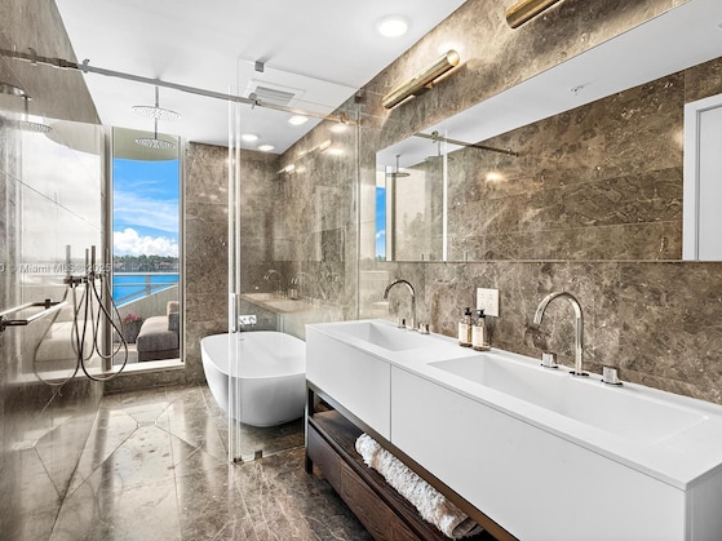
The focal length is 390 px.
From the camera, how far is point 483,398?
1.11 m

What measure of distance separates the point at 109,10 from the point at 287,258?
167cm

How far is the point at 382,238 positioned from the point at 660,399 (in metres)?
1.74

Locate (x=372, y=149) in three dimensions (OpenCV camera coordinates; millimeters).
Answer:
(80, -836, 2669)

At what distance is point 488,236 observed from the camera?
1.77 metres

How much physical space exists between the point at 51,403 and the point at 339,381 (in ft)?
4.47

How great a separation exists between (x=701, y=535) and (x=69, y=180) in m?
2.85

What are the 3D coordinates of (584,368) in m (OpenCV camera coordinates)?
(0.79, 0.35, 1.39)

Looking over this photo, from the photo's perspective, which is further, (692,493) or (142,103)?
(142,103)

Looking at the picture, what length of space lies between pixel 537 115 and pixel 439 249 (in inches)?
31.3

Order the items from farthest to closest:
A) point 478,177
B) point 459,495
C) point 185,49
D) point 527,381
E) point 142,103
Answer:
point 142,103, point 185,49, point 478,177, point 527,381, point 459,495

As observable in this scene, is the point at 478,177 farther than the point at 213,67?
No

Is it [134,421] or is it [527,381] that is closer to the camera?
[527,381]

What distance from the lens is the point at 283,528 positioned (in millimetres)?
1859

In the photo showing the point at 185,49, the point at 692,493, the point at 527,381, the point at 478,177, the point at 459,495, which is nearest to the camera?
the point at 692,493

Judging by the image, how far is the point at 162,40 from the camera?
7.41ft

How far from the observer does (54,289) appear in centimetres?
189

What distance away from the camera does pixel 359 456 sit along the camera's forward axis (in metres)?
1.83

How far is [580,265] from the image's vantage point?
4.59 feet

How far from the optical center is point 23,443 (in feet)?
4.85

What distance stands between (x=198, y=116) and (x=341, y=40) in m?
1.75

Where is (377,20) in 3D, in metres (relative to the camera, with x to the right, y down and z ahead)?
(0.09, -1.33, 2.06)

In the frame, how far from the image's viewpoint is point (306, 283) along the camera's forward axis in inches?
112
